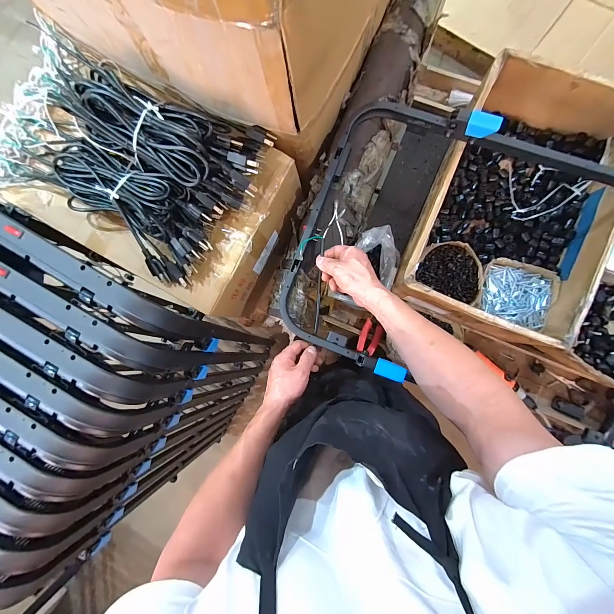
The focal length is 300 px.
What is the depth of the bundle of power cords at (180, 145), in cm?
54.0
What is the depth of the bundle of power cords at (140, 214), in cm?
56.4
